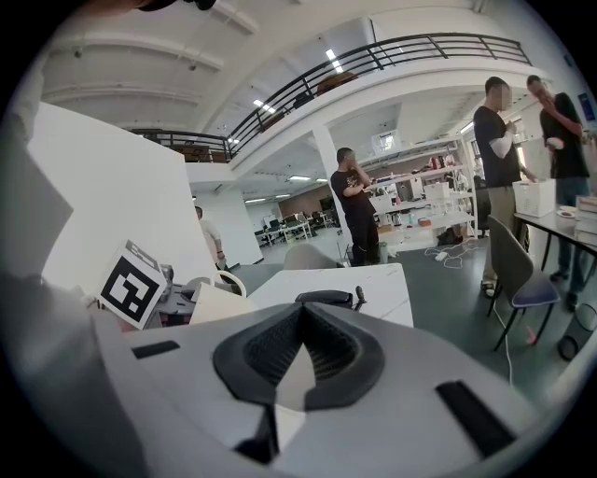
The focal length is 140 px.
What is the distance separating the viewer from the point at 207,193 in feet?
12.211

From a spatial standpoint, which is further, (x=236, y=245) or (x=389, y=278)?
(x=236, y=245)

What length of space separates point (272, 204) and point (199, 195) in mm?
3037

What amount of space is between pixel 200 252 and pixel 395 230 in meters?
2.726

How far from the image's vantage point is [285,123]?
211.6 cm

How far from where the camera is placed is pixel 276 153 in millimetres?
2594

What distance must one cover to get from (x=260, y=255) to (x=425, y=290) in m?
4.760

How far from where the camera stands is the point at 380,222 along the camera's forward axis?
7.972ft

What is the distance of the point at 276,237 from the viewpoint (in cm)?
617.5

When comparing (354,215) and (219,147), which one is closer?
(354,215)

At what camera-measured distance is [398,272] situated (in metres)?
0.496

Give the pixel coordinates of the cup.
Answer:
(211, 295)

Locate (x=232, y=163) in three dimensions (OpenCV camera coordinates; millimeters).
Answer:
(-1735, -1780, 3033)

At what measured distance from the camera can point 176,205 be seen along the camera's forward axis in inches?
40.69

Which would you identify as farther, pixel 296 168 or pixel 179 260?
pixel 296 168

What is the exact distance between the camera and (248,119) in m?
2.707

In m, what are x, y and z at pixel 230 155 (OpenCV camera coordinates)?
(-1.961, -2.188, 3.266)

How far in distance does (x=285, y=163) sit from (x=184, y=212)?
345.7 centimetres
